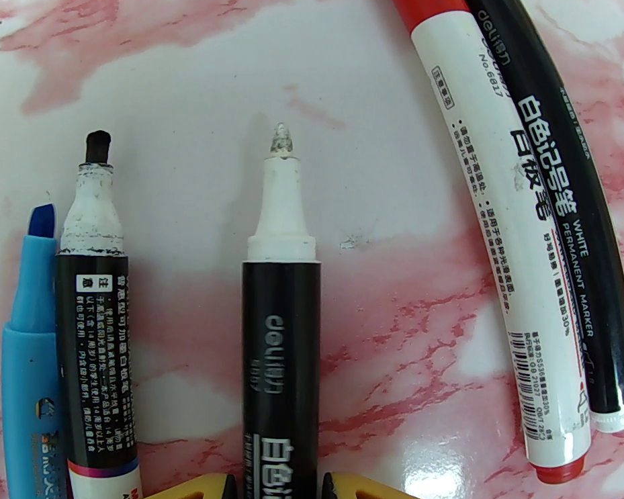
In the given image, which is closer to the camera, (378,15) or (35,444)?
(35,444)

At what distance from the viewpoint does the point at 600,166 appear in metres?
0.098

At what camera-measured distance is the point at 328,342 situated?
92 mm

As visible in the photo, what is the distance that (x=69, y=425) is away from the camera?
2.86 inches

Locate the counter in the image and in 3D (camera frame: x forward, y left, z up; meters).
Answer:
(397, 122), at (0.095, -0.019, 0.028)

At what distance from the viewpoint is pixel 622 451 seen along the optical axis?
0.317 ft

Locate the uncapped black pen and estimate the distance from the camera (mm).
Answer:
(281, 351), 77 mm

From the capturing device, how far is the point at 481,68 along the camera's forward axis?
81mm

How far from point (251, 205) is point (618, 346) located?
8.8cm

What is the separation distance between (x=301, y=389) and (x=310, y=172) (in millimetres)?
43

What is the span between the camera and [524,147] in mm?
81

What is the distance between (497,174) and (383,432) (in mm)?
59

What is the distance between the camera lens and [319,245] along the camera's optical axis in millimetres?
93

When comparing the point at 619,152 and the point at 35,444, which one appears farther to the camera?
the point at 619,152

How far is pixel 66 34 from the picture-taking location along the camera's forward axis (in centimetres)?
9.1

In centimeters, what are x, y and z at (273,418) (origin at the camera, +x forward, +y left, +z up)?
(7.7, 0.7, -3.0)

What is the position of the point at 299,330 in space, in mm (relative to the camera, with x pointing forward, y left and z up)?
(78, 2, -14)

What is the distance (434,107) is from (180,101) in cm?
5.6
